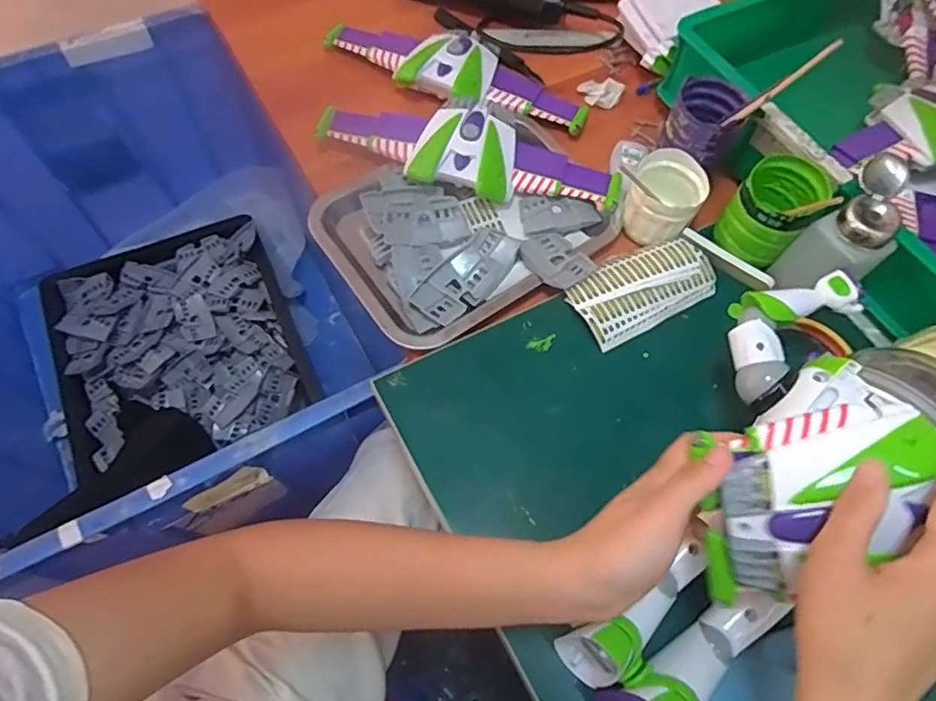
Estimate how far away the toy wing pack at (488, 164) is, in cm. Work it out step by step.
Edges: (323, 111), (620, 189)
Real size ≈ 29.0 cm
Size in the image = √((620 − 323)² + (189 − 111)²) = 307 px
Focal length ≈ 580 px
Depth = focal length × real size / size in the image = 580 × 29.0 / 307 = 54.8 cm
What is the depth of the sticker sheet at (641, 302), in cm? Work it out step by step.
Edges: (586, 322), (707, 257)
Real size ≈ 11.9 cm
Size in the image = √((707 − 586)² + (322 − 257)²) = 137 px
Depth = focal length × real size / size in the image = 580 × 11.9 / 137 = 50.4 cm
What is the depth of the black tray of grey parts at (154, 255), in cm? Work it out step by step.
Edges: (55, 386), (287, 303)
Real size ≈ 36.3 cm
Size in the image = √((287 − 55)² + (386 − 303)²) = 246 px
Depth = focal length × real size / size in the image = 580 × 36.3 / 246 = 85.6 cm
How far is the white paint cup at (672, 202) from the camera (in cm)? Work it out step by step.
Edges: (660, 148), (660, 243)
Real size ≈ 8.7 cm
Size in the image = 243 − 148 = 95 px
Depth = focal length × real size / size in the image = 580 × 8.7 / 95 = 53.1 cm
